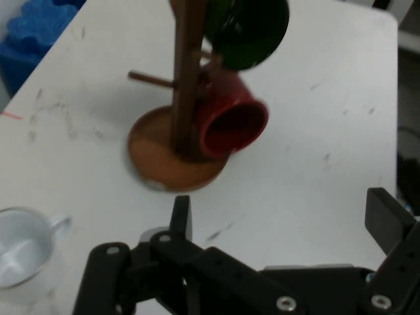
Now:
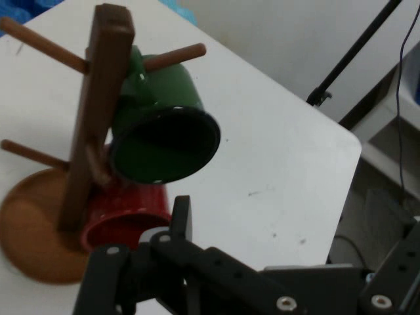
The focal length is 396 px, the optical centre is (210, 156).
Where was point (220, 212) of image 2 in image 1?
[292, 109]
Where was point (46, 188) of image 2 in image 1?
[153, 125]
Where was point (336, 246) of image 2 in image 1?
[398, 136]
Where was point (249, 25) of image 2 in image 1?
out of view
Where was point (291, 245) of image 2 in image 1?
[362, 116]
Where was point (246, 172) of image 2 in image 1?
[302, 71]
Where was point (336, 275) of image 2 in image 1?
on the gripper
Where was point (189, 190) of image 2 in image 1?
hidden
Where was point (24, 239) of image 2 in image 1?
[154, 163]
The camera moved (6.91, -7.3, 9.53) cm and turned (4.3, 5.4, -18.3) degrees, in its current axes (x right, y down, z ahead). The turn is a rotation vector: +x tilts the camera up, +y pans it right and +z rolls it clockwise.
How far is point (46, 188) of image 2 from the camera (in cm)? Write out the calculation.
Match in image 1: (153, 125)
Lens distortion: small
Corrected for the turn = (153, 125) rotated by (-4.3, -5.4, 18.3) degrees = (123, 132)
Disparity in x = 123 - 46 = 77 px
Pixels from centre = 123 - 210 = -87 px
Depth = (focal length * move right - pixels from centre * move ahead) / disparity = (396 * 6.91 - (-87) * 9.53) / 77 = (2736.36 - (-829.11)) / 77 = 3565.47 / 77 = 46.3 cm
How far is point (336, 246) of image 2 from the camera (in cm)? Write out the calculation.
Match in image 1: (398, 136)
Lens distortion: small
Corrected for the turn = (398, 136) rotated by (-4.3, -5.4, 18.3) degrees = (348, 218)
Disparity in y = 218 - 246 = -28 px
Pixels from centre = 218 - 156 = 62 px
Depth = (focal length * move down - pixels from centre * move ahead) / disparity = (396 * (-7.3) - 62 * 9.53) / (-28) = (-2890.8 - 590.86) / (-28) = -3481.66 / (-28) = 124.3 cm
